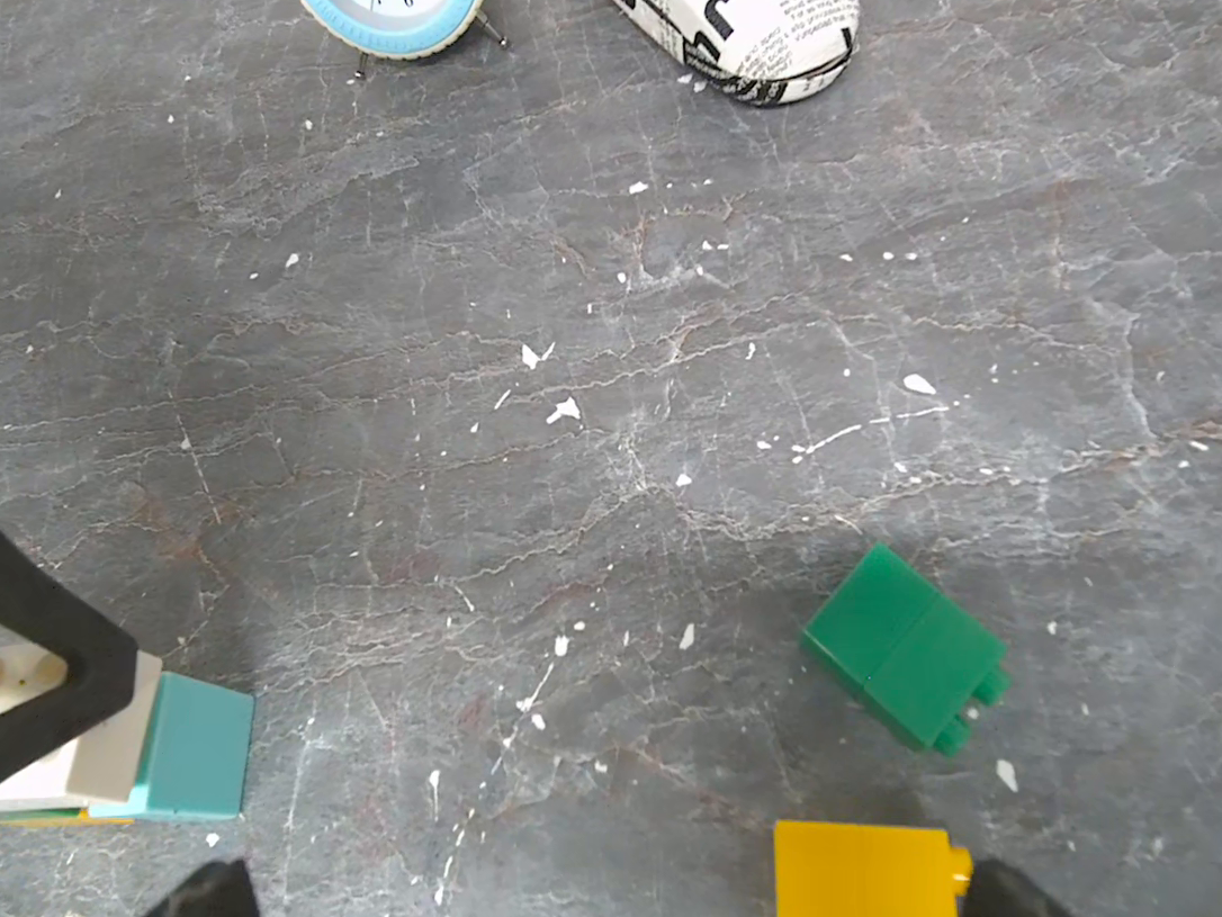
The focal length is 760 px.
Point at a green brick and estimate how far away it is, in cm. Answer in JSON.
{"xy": [916, 658], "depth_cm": 18.7}
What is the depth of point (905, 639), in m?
0.190
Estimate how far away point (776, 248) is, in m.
0.261
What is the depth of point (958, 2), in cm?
29.2
